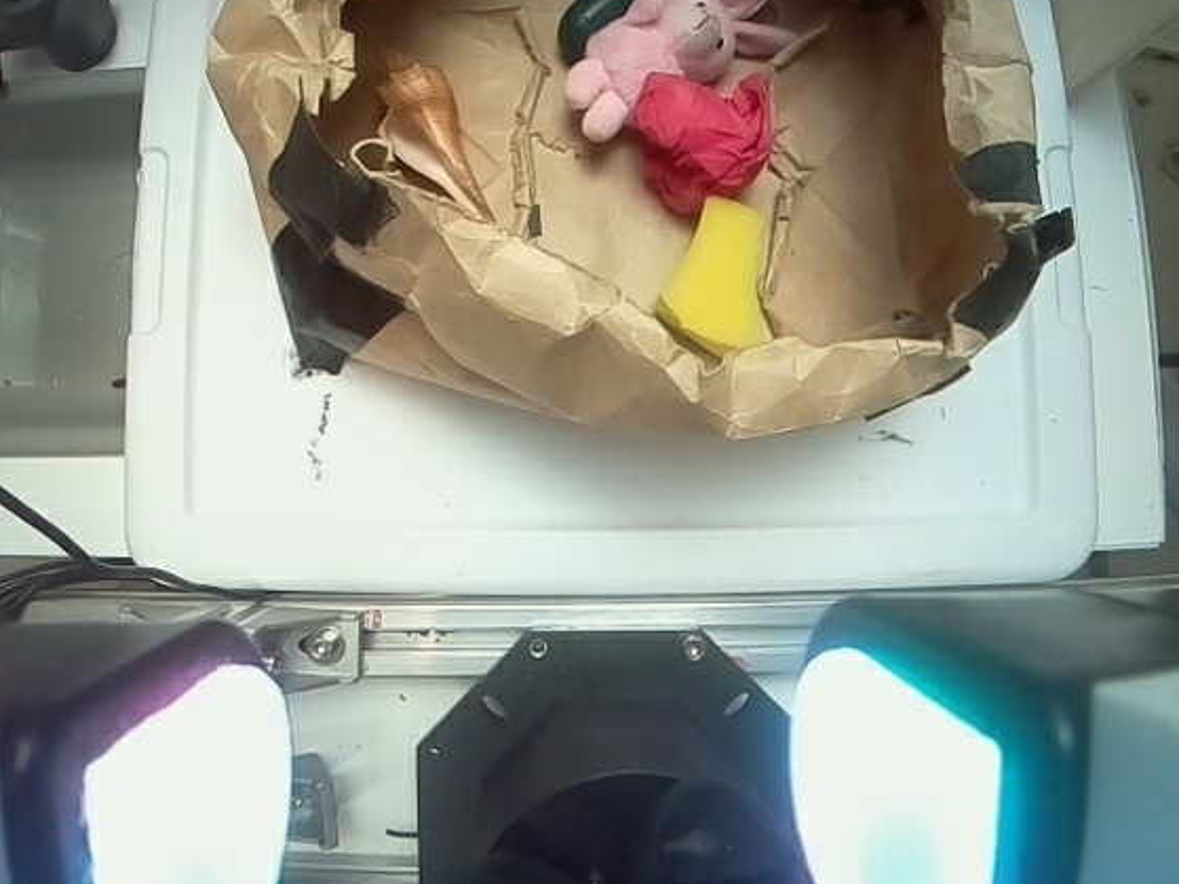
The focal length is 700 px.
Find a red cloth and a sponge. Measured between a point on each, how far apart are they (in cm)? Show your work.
Red cloth: at (707, 138), depth ≈ 25.1 cm
Sponge: at (711, 302), depth ≈ 26.4 cm
Difference in the image plane ≈ 5.9 cm
Depth difference = 26.4 − 25.1 = 1.3 cm
Total distance = √(difference in the image plane² + depth difference²) = √(5.9² + 1.3²) = 6.0 cm
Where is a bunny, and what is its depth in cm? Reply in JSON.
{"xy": [684, 32], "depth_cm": 26.6}
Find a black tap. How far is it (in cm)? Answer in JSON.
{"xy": [32, 5], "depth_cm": 26.2}
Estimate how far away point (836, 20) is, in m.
0.294
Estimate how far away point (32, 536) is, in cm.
28.5
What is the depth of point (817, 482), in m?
0.282
